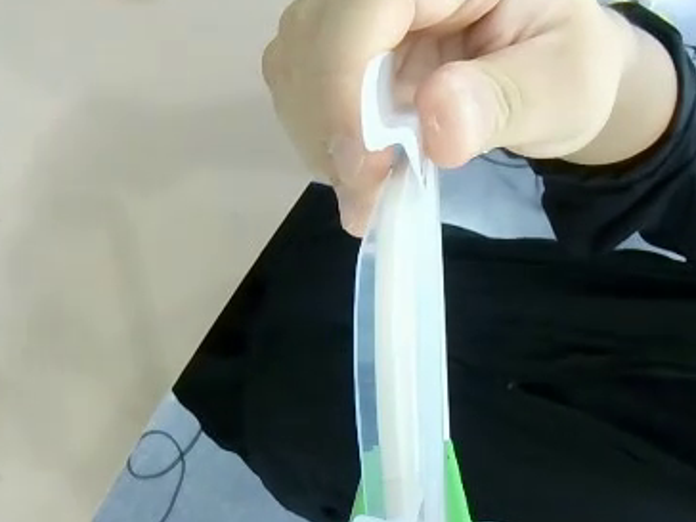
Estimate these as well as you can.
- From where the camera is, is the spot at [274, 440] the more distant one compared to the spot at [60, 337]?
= Yep.
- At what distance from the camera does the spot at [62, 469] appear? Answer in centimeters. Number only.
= 52.3
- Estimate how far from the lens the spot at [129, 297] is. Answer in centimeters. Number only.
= 55.4
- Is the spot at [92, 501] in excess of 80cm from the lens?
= Nope.
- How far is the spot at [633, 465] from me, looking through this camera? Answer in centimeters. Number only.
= 42.6
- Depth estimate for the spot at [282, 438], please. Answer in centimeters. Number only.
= 63.0
